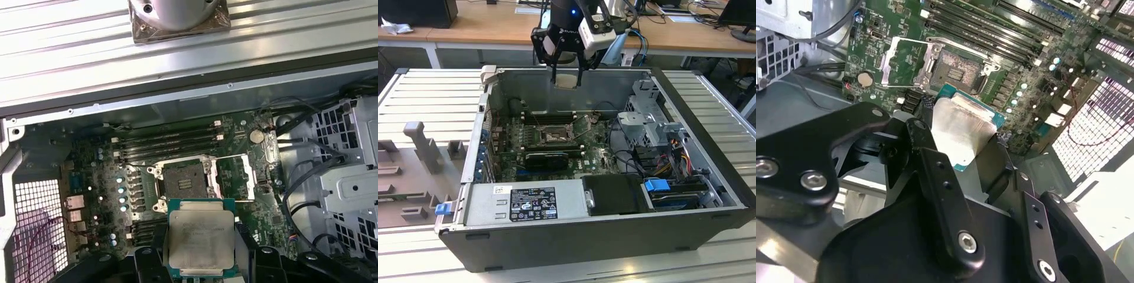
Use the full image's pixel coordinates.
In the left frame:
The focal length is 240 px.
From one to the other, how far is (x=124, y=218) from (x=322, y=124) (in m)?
0.31

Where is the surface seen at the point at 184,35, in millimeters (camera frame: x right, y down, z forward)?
(-4, -174, 375)

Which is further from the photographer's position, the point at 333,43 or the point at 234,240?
the point at 333,43

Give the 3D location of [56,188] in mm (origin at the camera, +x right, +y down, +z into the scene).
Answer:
(-170, 57, 301)

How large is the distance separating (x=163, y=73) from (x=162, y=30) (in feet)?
0.22

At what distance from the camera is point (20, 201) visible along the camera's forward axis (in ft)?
0.78

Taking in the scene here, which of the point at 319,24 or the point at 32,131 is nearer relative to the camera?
the point at 32,131

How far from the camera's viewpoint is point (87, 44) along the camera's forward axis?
0.38 m

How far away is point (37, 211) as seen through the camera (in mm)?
258

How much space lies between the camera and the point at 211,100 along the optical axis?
26.4cm

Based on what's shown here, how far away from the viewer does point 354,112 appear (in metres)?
0.26

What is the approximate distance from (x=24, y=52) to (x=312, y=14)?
0.46 metres

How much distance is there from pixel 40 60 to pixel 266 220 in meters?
0.43

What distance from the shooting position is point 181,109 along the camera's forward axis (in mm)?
281

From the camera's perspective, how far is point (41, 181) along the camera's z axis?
10.80 inches

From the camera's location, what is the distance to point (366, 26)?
0.36 meters

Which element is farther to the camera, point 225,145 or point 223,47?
point 223,47
